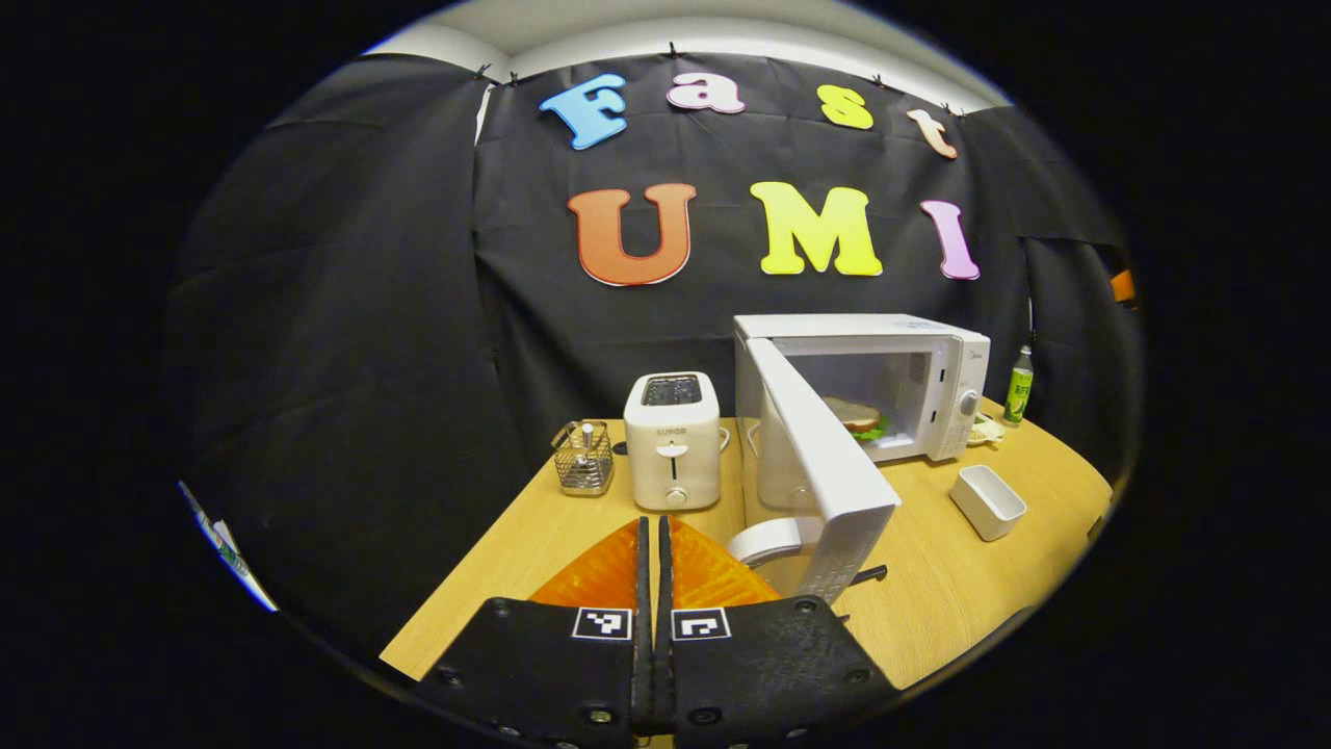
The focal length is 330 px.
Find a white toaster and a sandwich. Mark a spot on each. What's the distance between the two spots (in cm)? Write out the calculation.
White toaster: at (673, 441), depth ~ 38.6 cm
Sandwich: at (855, 415), depth ~ 48.3 cm
Offset in the image plane ~ 30.6 cm
Depth offset = 48.3 - 38.6 = 9.7 cm
Distance = sqrt(offset in the image plane**2 + depth offset**2) = sqrt(30.6**2 + 9.7**2) = 32.1 cm
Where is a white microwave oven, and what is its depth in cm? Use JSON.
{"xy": [942, 360], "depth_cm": 38.6}
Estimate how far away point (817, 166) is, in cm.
67.3
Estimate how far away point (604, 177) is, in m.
0.696
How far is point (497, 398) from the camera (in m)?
0.772
